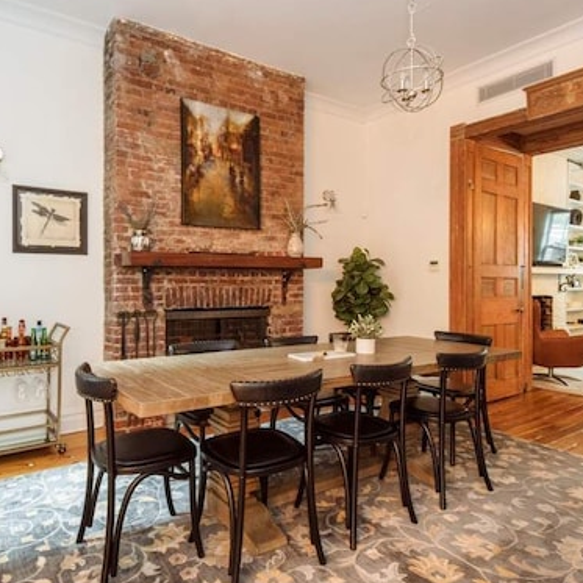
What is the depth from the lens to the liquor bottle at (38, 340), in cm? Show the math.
Opposite edges: (39, 319), (37, 360)
True size across the view ≈ 30.8 cm
Apparent size = sqrt((39 - 37)^2 + (360 - 319)^2) = 41 px
Focal length ≈ 470 px
Distance = focal length * true size / apparent size = 470 * 30.8 / 41 = 353.1 cm
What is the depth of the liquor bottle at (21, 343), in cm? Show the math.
Opposite edges: (18, 320), (24, 362)
True size across the view ≈ 31.6 cm
Apparent size = sqrt((24 - 18)^2 + (362 - 320)^2) = 42 px
Distance = focal length * true size / apparent size = 470 * 31.6 / 42 = 353.6 cm
